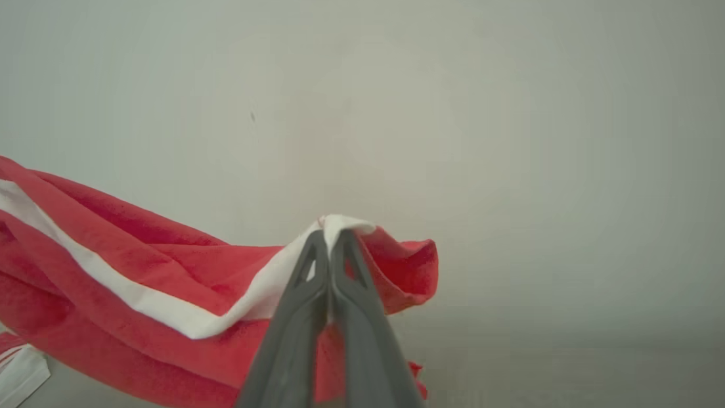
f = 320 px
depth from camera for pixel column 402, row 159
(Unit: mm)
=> The depth is 408 millimeters.
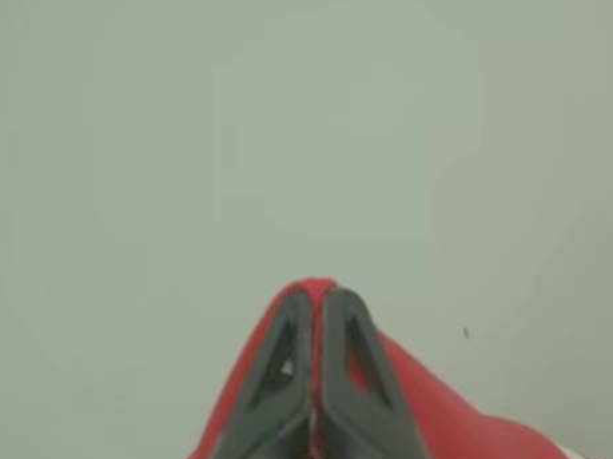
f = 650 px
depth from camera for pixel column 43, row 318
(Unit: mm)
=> The depth is 453 millimeters.
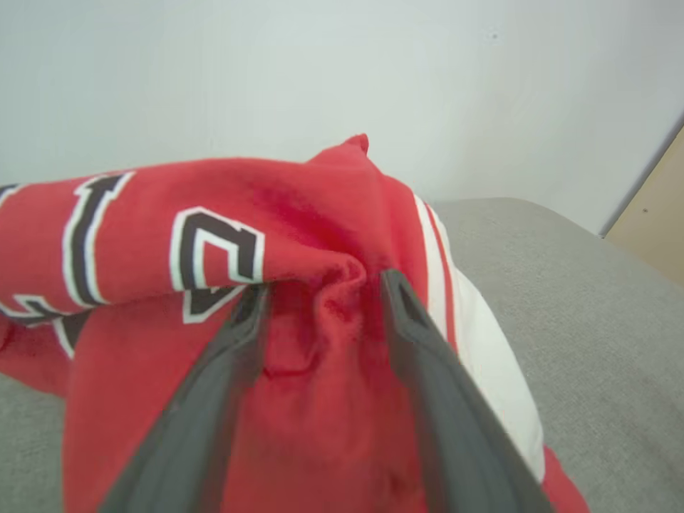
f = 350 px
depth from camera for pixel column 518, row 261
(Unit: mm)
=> The depth is 388 millimeters.
